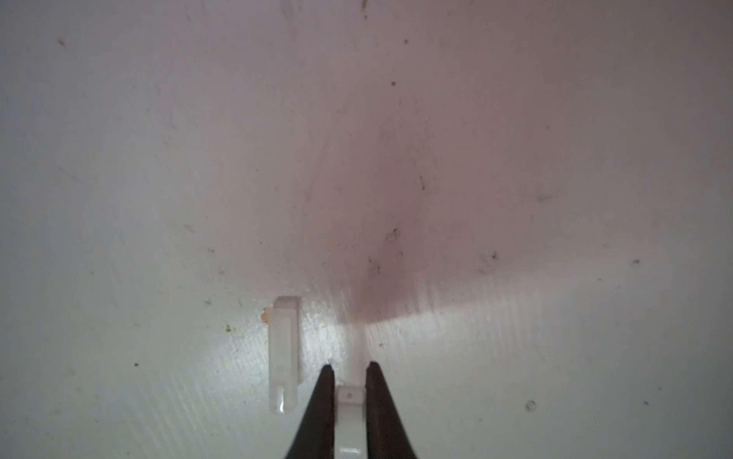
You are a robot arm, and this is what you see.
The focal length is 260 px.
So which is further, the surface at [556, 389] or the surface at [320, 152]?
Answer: surface at [556, 389]
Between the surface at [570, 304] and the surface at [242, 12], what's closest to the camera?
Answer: surface at [242, 12]
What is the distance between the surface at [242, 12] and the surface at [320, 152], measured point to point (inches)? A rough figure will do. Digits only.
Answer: 2
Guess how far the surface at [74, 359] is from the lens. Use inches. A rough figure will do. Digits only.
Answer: 5
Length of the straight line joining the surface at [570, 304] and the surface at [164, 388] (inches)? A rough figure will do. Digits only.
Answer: 7
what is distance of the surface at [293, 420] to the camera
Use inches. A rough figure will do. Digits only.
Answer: 5
